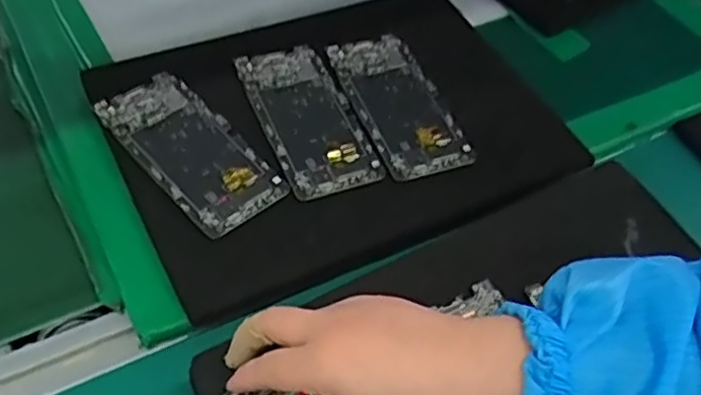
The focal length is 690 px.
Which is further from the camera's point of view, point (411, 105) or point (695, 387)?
point (411, 105)

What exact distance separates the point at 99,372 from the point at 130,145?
0.559ft

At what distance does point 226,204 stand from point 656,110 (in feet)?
1.27

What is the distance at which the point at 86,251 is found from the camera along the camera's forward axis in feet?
1.60

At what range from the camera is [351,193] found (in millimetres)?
509

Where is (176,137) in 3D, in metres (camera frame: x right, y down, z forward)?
(-0.135, -0.047, 0.532)

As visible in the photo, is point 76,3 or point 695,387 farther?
point 76,3

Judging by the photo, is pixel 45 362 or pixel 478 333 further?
pixel 45 362

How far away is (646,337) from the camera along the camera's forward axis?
330mm

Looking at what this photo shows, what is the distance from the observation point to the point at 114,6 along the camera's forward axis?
2.129 feet

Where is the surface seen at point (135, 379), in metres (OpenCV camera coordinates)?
(-0.136, 0.115, 0.434)

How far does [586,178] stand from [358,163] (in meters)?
0.17

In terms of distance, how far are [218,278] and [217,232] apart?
1.31 inches

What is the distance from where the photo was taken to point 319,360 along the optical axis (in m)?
0.33

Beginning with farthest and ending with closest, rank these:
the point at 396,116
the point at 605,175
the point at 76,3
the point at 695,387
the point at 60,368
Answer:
the point at 76,3
the point at 396,116
the point at 605,175
the point at 60,368
the point at 695,387

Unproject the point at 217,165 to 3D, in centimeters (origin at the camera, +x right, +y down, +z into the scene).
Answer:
(-9.9, -2.4, 50.9)

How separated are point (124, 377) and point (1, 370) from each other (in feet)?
0.27

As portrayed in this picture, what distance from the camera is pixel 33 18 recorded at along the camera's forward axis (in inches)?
24.61

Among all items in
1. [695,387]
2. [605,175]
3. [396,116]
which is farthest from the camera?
[396,116]

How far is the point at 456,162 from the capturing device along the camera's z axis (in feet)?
1.78

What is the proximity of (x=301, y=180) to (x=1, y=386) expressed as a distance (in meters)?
0.24

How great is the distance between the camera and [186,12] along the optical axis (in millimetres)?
682

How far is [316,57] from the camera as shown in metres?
0.61
